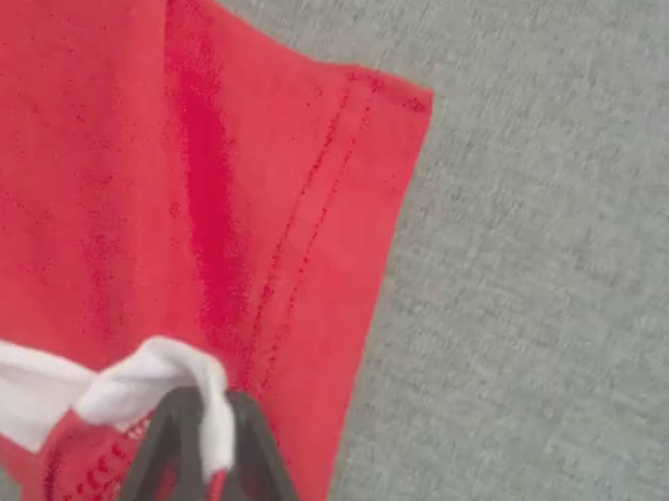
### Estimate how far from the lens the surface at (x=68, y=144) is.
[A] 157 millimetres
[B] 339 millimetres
A

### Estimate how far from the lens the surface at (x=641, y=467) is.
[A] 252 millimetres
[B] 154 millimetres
B

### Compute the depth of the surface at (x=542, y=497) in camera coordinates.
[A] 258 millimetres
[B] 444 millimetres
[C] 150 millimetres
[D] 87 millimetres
C

